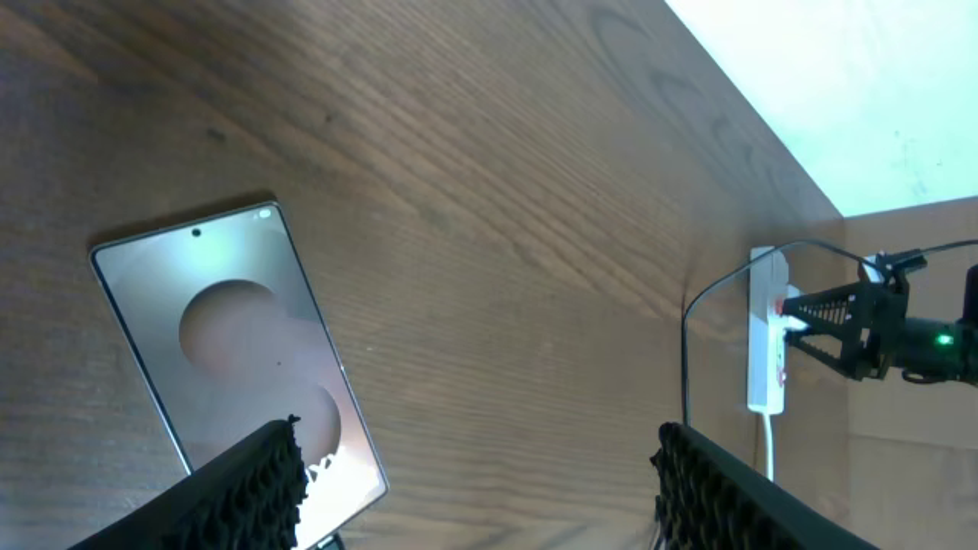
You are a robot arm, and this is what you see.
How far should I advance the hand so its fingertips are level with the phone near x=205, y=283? Still 120 mm.
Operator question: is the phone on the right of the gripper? no
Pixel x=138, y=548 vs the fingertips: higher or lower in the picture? Pixel x=138, y=548 is lower in the picture.
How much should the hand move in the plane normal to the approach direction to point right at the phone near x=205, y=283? Shift 124 mm left and 25 mm down.
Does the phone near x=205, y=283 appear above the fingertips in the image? Yes.
